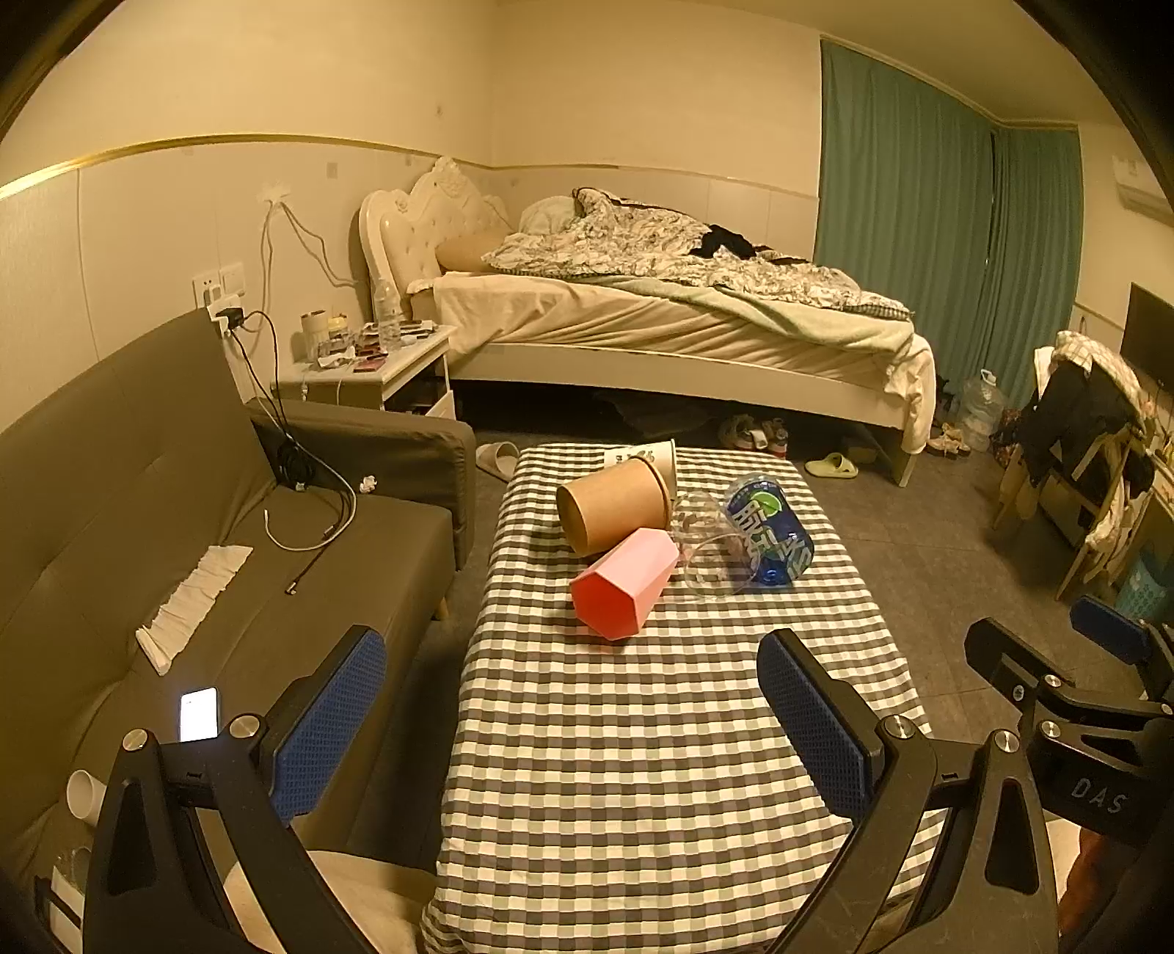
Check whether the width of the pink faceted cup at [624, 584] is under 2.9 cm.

no

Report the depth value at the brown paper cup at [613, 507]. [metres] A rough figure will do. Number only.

0.41

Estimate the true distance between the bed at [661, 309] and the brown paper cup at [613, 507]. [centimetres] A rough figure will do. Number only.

114

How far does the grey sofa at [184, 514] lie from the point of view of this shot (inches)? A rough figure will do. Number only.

25

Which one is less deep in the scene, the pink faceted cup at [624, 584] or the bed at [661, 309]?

pink faceted cup

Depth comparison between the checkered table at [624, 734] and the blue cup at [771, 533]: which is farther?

blue cup

